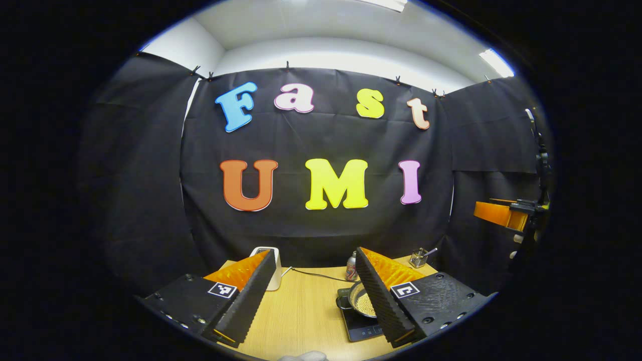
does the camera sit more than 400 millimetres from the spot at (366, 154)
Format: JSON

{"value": true}

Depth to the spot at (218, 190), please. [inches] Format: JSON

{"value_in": 27.3}

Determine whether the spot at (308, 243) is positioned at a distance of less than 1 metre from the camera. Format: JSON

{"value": true}

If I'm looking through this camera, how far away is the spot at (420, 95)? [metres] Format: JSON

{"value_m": 0.827}

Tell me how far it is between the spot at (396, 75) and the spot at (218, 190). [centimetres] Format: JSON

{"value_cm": 141.3}

